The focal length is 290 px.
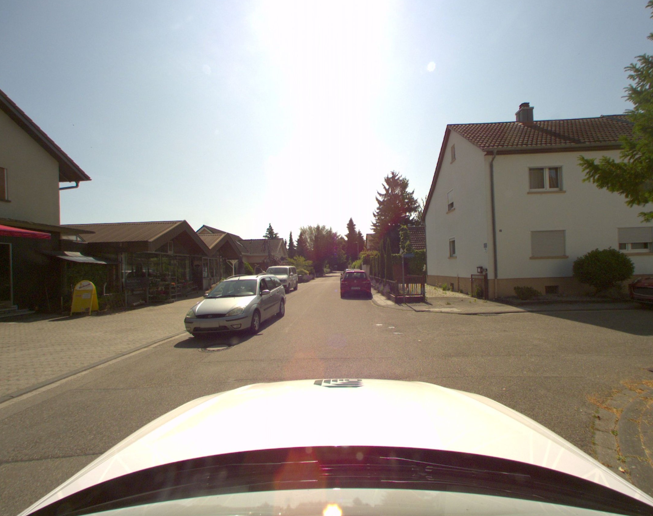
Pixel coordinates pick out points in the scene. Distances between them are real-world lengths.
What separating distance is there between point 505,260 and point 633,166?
34.4 feet

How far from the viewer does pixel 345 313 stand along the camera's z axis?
33.4 feet

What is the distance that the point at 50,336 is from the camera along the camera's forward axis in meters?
8.22

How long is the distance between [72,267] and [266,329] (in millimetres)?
10341

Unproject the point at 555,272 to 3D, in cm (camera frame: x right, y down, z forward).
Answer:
(998, 63, 1253)

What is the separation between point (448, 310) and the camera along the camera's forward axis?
10.3 metres

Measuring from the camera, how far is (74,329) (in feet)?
30.1

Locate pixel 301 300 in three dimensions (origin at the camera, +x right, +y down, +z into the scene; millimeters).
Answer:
(-1235, 2174, 15003)

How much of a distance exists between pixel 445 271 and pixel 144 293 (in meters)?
17.7

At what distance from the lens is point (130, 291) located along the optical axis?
51.5ft

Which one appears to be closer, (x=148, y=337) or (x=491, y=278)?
(x=148, y=337)

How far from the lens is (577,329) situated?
6.76m

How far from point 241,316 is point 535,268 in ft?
40.8

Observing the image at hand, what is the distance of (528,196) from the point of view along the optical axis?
12691mm

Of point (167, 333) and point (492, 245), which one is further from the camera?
point (492, 245)

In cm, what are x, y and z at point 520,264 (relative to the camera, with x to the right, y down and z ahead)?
(847, 30, 1261)

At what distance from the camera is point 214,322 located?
24.5 ft

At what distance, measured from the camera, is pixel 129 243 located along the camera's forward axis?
49.0 ft

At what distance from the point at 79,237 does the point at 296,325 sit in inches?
518

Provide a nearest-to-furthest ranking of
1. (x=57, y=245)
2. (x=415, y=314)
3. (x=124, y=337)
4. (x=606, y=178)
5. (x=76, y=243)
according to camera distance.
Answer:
(x=606, y=178), (x=124, y=337), (x=415, y=314), (x=57, y=245), (x=76, y=243)

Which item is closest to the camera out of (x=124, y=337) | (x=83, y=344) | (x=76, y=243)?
(x=83, y=344)

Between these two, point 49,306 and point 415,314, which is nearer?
point 415,314

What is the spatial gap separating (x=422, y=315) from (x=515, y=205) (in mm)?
7383
